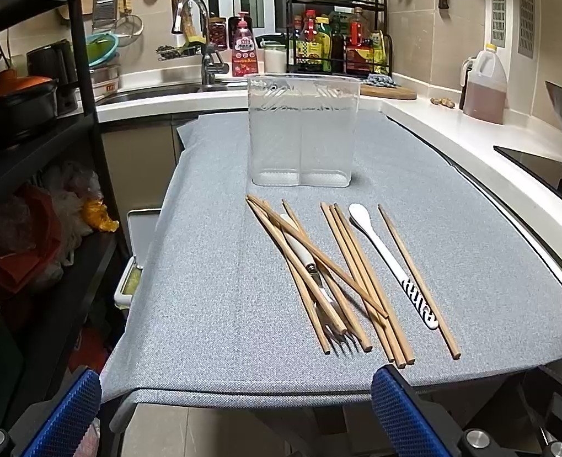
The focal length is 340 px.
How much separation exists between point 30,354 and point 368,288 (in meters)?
0.677

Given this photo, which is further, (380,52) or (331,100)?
(380,52)

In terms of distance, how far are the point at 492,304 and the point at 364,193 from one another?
23.8cm

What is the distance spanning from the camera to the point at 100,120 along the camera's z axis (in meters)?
0.834

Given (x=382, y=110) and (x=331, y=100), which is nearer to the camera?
(x=331, y=100)

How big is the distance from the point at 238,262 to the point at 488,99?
963mm

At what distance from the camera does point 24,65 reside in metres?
0.786

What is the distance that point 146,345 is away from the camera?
0.753 ft

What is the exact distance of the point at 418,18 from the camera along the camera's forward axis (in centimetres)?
96.2

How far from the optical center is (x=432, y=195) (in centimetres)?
47.7

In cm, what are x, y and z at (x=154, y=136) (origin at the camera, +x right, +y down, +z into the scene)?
(-35.1, -26.9, 89.3)

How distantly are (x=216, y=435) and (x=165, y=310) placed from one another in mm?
832

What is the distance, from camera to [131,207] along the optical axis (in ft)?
3.284

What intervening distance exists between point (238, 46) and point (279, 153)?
101.7 cm

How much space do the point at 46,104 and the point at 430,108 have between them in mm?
1019

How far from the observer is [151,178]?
96.0 centimetres

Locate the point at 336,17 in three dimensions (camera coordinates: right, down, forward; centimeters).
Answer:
(25.4, -88.1, 120.9)

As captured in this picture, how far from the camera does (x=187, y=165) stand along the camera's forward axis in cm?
55.7

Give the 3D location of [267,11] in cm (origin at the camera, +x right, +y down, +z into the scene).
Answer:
(-2.8, -98.0, 130.0)

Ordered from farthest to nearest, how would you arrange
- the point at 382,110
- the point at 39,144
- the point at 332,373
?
1. the point at 382,110
2. the point at 39,144
3. the point at 332,373

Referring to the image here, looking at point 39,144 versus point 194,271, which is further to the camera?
point 39,144

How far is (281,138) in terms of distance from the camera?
0.449 meters

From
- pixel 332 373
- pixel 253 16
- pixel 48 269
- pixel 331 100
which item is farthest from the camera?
pixel 253 16
